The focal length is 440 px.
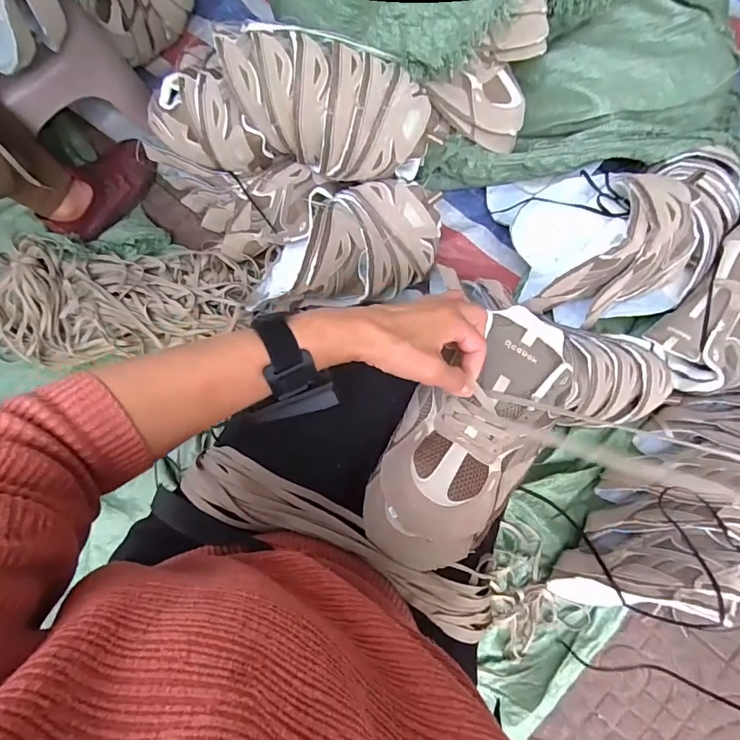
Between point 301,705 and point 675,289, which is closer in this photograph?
point 301,705

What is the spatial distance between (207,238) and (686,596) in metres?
0.949

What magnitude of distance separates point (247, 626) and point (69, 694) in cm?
6.4

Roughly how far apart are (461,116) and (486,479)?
556 mm

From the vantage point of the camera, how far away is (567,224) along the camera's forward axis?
692 millimetres

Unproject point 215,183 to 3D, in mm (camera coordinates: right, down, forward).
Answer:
(-242, -291, 689)

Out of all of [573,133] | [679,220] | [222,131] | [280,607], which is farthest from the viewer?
[573,133]

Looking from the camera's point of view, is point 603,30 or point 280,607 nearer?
point 280,607

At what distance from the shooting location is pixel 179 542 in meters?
0.377

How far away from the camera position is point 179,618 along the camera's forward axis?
185mm

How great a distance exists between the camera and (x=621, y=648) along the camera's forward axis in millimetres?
748

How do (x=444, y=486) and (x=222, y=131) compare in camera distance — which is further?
(x=222, y=131)

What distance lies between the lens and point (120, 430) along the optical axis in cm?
25.6

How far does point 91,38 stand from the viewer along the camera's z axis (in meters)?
0.676

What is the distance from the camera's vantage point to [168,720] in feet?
0.484

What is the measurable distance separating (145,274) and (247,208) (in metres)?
0.240

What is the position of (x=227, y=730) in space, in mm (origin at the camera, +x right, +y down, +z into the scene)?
(-47, 120, 147)

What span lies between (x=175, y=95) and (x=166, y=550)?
615 millimetres

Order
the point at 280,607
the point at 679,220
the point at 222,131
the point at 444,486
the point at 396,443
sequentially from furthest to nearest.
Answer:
the point at 222,131
the point at 679,220
the point at 396,443
the point at 444,486
the point at 280,607

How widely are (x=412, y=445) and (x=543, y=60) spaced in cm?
62.8

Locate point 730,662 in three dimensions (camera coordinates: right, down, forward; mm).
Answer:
(597, 485, 730)

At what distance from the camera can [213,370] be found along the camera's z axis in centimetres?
27.8

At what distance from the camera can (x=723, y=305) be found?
64.6 cm
